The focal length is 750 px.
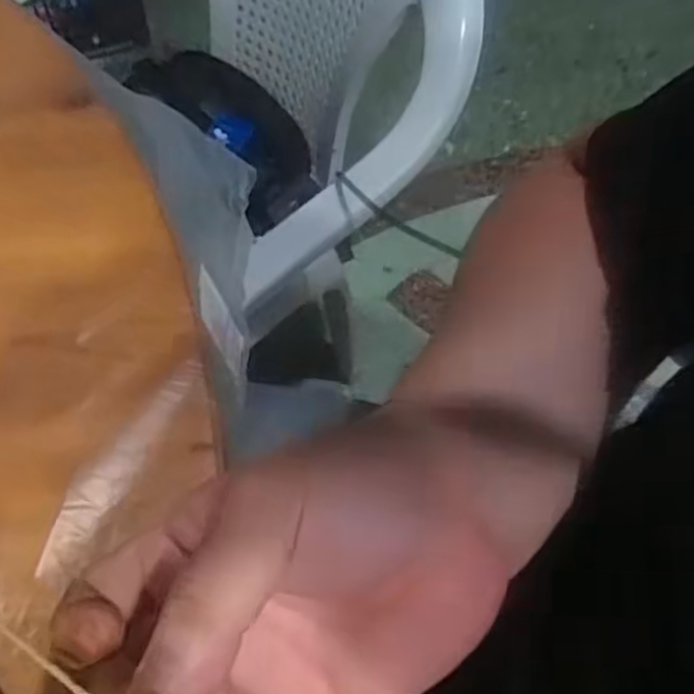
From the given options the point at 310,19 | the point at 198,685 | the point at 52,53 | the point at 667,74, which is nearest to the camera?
the point at 198,685

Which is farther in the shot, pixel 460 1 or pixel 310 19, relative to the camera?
pixel 310 19

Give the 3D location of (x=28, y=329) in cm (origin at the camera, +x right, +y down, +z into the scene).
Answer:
(-17.9, -1.0, 40.8)

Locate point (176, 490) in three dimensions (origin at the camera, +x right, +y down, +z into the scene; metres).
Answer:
(-0.085, 0.071, 0.368)

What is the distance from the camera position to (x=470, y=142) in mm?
1524

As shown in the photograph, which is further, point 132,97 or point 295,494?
point 132,97

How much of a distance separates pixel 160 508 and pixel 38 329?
130mm

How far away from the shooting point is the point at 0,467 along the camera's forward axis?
36.4 centimetres

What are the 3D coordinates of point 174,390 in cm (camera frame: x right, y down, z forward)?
(-9.1, 2.3, 39.2)

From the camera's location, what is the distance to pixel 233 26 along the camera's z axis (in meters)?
0.887

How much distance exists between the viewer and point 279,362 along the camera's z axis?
4.048 feet

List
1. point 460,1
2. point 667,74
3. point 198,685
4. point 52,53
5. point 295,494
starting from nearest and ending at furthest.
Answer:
point 198,685, point 295,494, point 52,53, point 460,1, point 667,74

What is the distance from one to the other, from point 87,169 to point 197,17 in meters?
1.056

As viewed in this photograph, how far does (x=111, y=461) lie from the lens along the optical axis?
0.368 meters

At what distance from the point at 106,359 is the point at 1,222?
0.396 ft

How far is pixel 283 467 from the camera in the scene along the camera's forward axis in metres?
0.219

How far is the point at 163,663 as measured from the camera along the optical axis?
0.190 meters

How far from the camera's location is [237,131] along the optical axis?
94.2 centimetres

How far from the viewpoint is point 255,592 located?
0.667 ft

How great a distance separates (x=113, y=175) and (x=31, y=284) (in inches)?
3.49

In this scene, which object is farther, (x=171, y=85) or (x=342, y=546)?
(x=171, y=85)

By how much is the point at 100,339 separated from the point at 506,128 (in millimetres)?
1324

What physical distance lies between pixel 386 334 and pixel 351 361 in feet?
0.270
